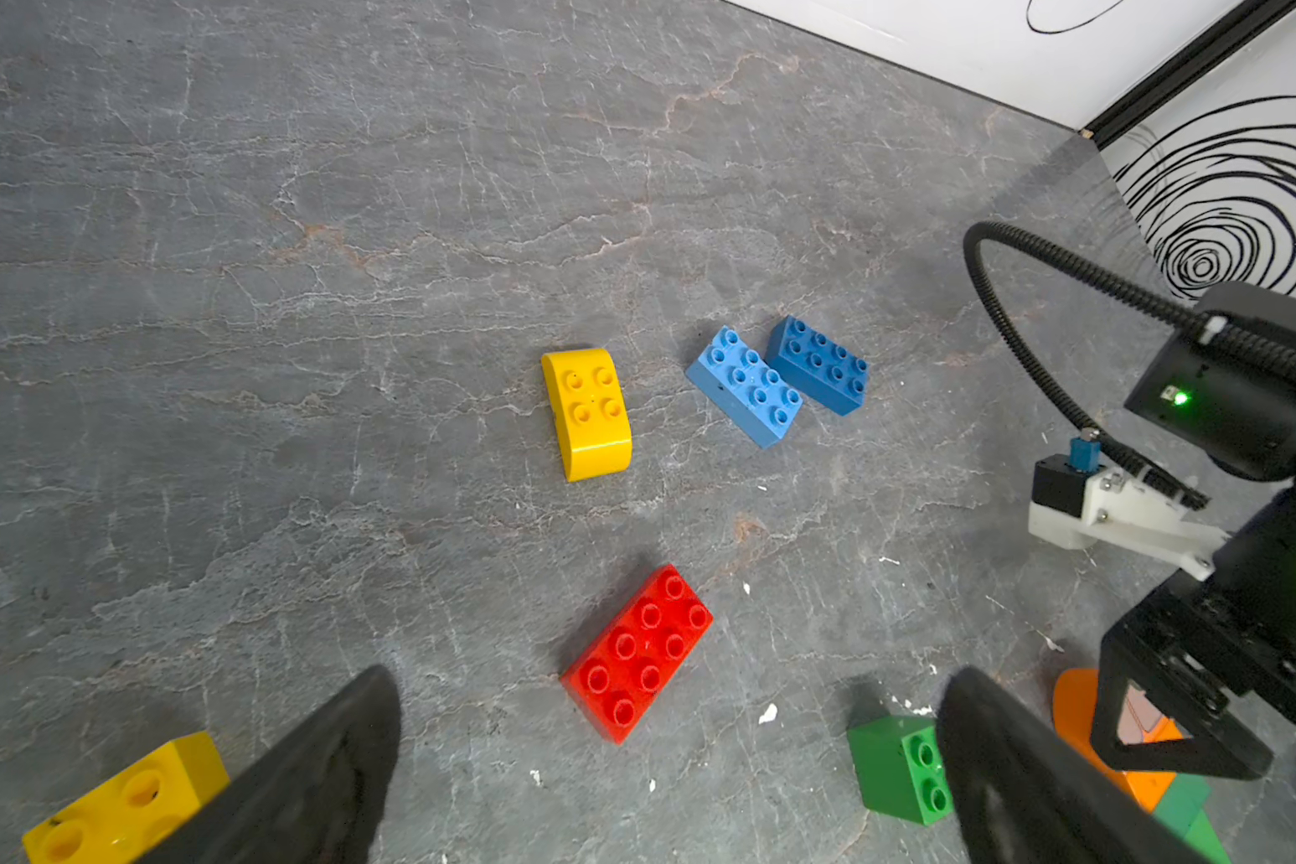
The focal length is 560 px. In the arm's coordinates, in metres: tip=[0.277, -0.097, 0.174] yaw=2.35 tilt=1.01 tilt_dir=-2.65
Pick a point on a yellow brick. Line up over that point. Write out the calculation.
Yellow brick: at (581, 376)
Going straight down, the gripper lands at: (502, 682)
Offset right in the picture ~ 0.018 m
Offset up in the picture ~ 0.125 m
Picture right, in the arm's axes = (cos(yaw), sin(yaw)) = (cos(2.35), sin(2.35)) = (-0.703, 0.711)
Picture up, in the arm's axes = (-sin(yaw), cos(yaw)) = (-0.711, -0.703)
Move = offset right * picture right + offset up * picture up = 0.018 * (-0.703, 0.711) + 0.125 * (-0.711, -0.703) = (-0.102, -0.075) m
Target = tip + move = (0.277, -0.097) + (-0.102, -0.075) = (0.175, -0.172) m
Distance to move = sqrt((-0.102)**2 + (-0.075)**2) = 0.127 m
Lined up before moving (within 0.02 m)? 0.127 >= 0.02, so no
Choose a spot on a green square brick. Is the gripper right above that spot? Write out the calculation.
Green square brick: at (894, 743)
Going straight down, the gripper lands at: (502, 682)
Offset right in the picture ~ 0.173 m
Offset up in the picture ~ -0.024 m
Picture right, in the arm's axes = (cos(yaw), sin(yaw)) = (cos(2.35), sin(2.35)) = (-0.703, 0.711)
Picture up, in the arm's axes = (-sin(yaw), cos(yaw)) = (-0.711, -0.703)
Move = offset right * picture right + offset up * picture up = 0.173 * (-0.703, 0.711) + (-0.024) * (-0.711, -0.703) = (-0.105, 0.140) m
Target = tip + move = (0.277, -0.097) + (-0.105, 0.140) = (0.172, 0.043) m
Distance to move = sqrt((-0.105)**2 + 0.140**2) = 0.175 m
Lined up (within 0.02 m)? 0.175 >= 0.02, so no
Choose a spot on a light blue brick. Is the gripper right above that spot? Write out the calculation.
Light blue brick: at (749, 390)
Going straight down, the gripper lands at: (502, 682)
Offset right in the picture ~ 0.115 m
Offset up in the picture ~ 0.136 m
Picture right, in the arm's axes = (cos(yaw), sin(yaw)) = (cos(2.35), sin(2.35)) = (-0.703, 0.711)
Picture up, in the arm's axes = (-sin(yaw), cos(yaw)) = (-0.711, -0.703)
Move = offset right * picture right + offset up * picture up = 0.115 * (-0.703, 0.711) + 0.136 * (-0.711, -0.703) = (-0.178, -0.014) m
Target = tip + move = (0.277, -0.097) + (-0.178, -0.014) = (0.099, -0.111) m
Distance to move = sqrt((-0.178)**2 + (-0.014)**2) = 0.179 m
Lined up (within 0.02 m)? 0.179 >= 0.02, so no
